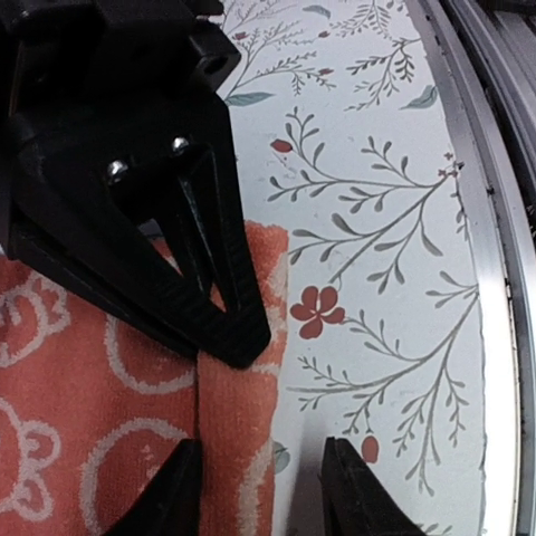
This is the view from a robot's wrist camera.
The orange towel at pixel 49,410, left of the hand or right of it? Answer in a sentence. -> The lateral correction needed for the orange towel at pixel 49,410 is to the left.
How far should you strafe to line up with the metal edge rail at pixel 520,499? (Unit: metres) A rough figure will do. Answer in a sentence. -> The lateral move that lines the hand up with the metal edge rail at pixel 520,499 is 0.09 m right.
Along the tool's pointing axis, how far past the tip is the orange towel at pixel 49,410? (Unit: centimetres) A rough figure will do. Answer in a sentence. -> Depth-wise, along the approach, the orange towel at pixel 49,410 lies in front of the fingers by 2 cm.
